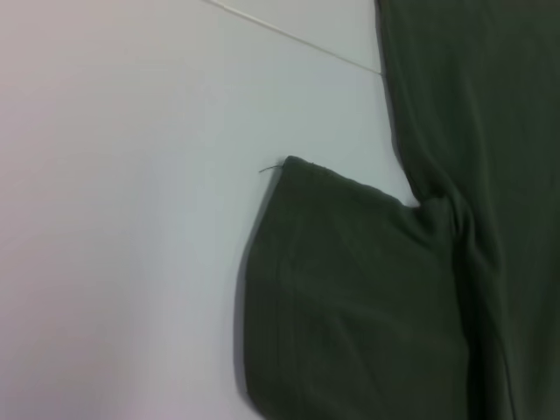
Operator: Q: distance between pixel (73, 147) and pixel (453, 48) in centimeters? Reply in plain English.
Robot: approx 28.6 cm
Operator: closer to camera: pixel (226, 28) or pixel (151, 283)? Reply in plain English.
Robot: Closer: pixel (151, 283)
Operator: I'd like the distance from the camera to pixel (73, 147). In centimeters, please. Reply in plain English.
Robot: Maybe 21.9 cm.
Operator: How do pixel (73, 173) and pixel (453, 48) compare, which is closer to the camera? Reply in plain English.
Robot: I'd say pixel (73, 173).
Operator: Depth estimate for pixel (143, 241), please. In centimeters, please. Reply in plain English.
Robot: Roughly 21.1 cm.
